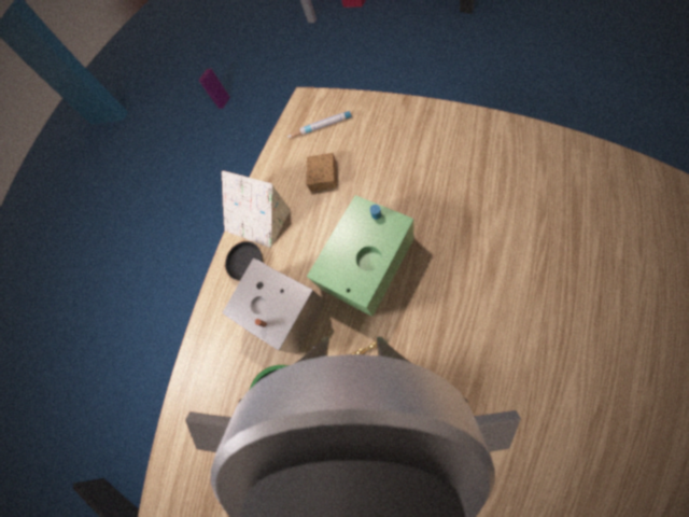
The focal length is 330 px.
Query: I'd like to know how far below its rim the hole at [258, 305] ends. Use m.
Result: 0.006
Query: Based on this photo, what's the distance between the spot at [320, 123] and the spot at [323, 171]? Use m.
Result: 0.125
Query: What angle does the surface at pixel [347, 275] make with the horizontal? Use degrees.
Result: 0
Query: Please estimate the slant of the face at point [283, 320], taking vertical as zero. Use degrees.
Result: 90
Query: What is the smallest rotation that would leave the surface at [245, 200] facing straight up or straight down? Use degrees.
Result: 48
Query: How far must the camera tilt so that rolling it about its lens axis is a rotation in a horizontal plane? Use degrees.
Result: 23
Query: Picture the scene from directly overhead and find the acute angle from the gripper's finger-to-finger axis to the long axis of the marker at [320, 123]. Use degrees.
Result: 16
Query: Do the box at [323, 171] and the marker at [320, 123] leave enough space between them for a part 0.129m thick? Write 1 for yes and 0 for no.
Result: 0
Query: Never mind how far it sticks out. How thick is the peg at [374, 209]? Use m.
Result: 0.014
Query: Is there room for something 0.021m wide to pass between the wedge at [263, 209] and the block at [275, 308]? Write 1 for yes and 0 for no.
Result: 1
